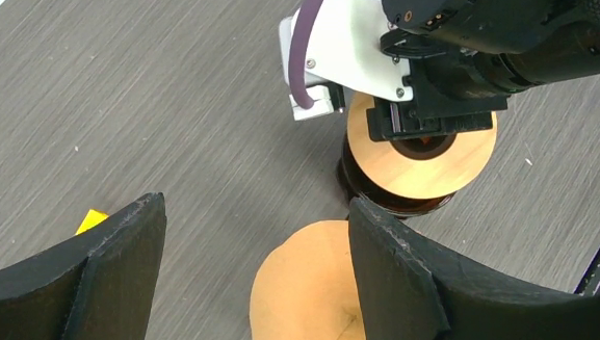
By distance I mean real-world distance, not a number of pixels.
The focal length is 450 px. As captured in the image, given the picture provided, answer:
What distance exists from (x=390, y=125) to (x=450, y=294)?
0.714 feet

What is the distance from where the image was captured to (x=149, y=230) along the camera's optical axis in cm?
12.6

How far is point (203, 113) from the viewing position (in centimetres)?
48.8

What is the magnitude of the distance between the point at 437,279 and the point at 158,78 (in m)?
0.471

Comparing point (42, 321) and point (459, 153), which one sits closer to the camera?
point (42, 321)

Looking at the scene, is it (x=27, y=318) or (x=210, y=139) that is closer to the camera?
(x=27, y=318)

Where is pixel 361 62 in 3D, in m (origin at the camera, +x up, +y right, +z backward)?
(0.060, 0.034, -0.254)

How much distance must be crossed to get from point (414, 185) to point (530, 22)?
213mm

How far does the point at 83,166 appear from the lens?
1.539 ft

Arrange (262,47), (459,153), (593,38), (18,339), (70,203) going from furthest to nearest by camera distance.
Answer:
(262,47) → (70,203) → (459,153) → (593,38) → (18,339)

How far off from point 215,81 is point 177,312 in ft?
0.814

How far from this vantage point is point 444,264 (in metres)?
0.091

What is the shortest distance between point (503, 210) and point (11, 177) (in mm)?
519

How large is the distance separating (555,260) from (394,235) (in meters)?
0.425

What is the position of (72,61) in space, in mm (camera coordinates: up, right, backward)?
(126, -266, -499)

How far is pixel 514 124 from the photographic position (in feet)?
1.626

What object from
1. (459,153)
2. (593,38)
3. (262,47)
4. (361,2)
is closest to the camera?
(593,38)

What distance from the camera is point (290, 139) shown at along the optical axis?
0.484 meters

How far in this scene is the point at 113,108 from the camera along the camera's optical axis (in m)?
0.486

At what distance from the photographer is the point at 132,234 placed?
4.34 inches

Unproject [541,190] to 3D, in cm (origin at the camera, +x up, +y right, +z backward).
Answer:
(-2.1, 24.5, -47.9)

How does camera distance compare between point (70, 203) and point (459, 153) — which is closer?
point (459, 153)

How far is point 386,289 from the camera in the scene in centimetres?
10.9
